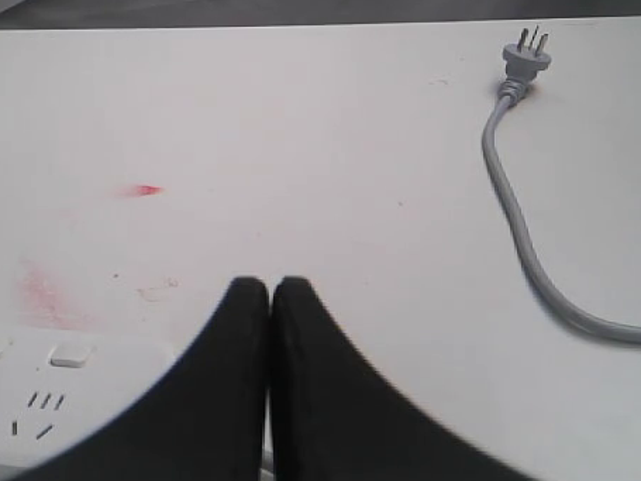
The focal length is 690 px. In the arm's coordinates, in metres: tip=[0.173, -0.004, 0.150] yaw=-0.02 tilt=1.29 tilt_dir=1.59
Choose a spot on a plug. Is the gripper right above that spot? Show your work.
Plug: at (526, 59)
Spot straight below the gripper: below the picture
Offset right in the picture ≈ 0.176 m
Offset up in the picture ≈ 0.378 m
Picture right, in the arm's axes = (cos(yaw), sin(yaw)) = (cos(-0.02), sin(-0.02)) = (1.000, -0.020)
Picture up, in the arm's axes = (-sin(yaw), cos(yaw)) = (0.020, 1.000)
Move = offset right * picture right + offset up * picture up = 0.176 * (1.000, -0.020) + 0.378 * (0.020, 1.000) = (0.184, 0.374) m
Target = tip + move = (0.173, -0.004) + (0.184, 0.374) = (0.357, 0.370) m
Length of the move = sqrt(0.184^2 + 0.374^2) = 0.417 m
Lined up (within 0.02 m)? 0.417 >= 0.02, so no
